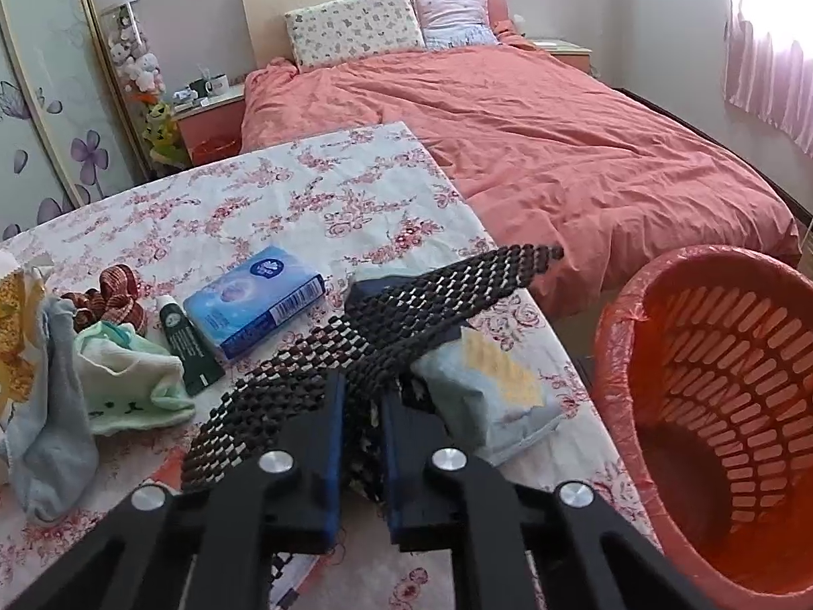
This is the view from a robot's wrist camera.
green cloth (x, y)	(128, 382)
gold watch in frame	N
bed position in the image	(565, 141)
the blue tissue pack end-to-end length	7.4 cm
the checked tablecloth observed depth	not found
